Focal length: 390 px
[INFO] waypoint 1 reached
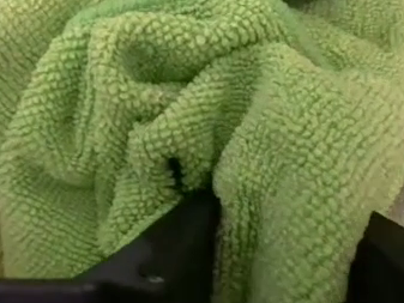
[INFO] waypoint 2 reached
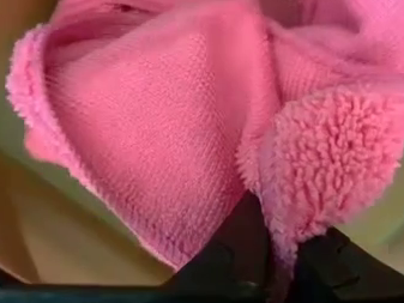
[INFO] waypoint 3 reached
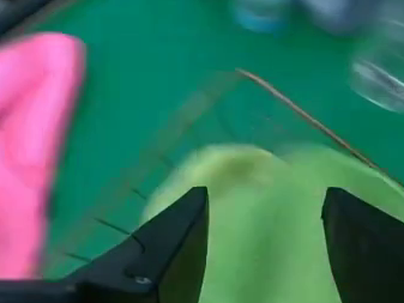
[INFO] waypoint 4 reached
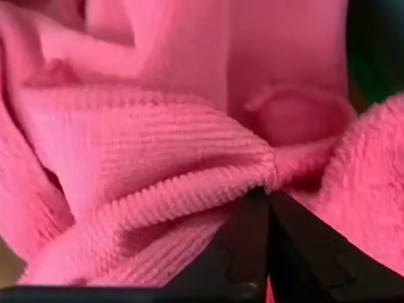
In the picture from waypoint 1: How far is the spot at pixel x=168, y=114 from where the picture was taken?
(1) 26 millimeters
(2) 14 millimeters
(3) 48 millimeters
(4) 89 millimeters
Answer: 4
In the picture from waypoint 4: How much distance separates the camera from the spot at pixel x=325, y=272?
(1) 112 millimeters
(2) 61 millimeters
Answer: 2
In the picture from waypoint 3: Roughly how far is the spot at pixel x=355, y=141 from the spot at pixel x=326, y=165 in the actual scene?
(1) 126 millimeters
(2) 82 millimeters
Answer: 1
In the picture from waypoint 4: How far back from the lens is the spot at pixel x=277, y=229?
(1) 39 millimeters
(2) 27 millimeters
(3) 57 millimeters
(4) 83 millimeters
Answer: 4
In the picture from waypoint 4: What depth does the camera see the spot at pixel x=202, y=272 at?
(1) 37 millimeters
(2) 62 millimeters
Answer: 2
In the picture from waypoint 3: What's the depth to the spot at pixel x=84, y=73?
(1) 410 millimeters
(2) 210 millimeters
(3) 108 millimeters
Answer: 1
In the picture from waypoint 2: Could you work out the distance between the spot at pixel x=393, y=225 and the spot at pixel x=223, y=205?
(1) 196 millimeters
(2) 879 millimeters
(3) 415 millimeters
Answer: 1
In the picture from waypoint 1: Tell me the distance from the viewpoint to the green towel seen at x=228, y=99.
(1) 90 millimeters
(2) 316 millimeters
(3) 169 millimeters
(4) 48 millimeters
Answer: 1
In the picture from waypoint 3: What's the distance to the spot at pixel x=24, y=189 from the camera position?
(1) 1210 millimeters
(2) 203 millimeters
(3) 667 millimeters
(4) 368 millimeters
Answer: 4
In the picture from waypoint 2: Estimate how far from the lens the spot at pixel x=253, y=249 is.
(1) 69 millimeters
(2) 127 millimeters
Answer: 1
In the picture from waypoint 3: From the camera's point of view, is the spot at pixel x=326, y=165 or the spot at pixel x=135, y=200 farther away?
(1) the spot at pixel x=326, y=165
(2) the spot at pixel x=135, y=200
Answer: 2
